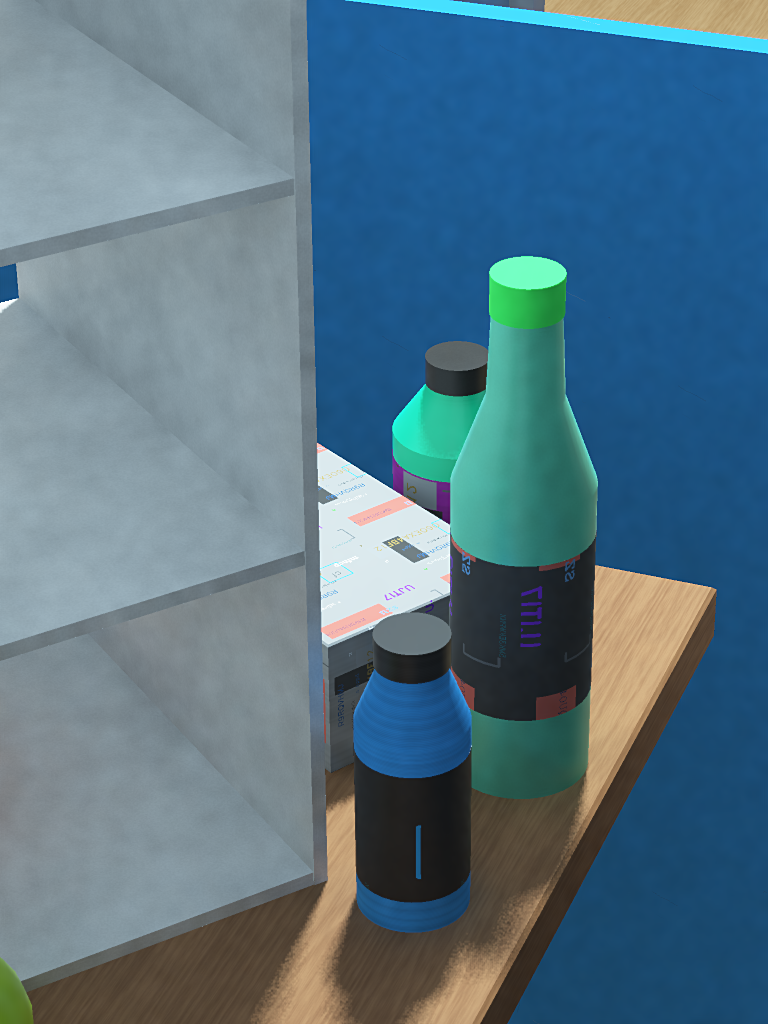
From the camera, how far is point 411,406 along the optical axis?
125.9cm

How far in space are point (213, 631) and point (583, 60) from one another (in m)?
0.509

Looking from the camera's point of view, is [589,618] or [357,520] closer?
[589,618]

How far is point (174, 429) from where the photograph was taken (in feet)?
3.637

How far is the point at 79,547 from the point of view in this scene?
1.034 metres

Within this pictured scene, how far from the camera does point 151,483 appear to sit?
107.6cm

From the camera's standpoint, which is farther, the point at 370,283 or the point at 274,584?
the point at 370,283

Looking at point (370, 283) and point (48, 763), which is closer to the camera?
point (48, 763)

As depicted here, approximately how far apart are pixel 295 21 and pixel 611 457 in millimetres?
722

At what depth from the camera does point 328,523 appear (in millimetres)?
1230

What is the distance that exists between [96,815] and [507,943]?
0.185 metres

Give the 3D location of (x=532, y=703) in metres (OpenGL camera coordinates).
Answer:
(0.062, -0.079, -1.135)

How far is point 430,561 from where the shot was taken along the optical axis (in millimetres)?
1201

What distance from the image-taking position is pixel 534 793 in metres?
1.158

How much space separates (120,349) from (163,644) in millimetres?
134

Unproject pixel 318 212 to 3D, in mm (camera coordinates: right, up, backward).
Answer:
(-39, 176, -1611)

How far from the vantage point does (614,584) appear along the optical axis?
1.308 meters
